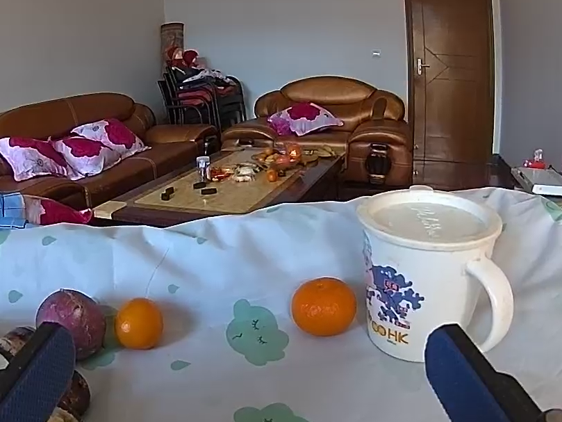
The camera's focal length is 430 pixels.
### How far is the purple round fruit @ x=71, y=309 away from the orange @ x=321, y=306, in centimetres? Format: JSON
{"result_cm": 17.8}

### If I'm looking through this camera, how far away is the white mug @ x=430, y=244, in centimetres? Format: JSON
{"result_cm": 22.6}

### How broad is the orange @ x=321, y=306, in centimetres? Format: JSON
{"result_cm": 4.8}

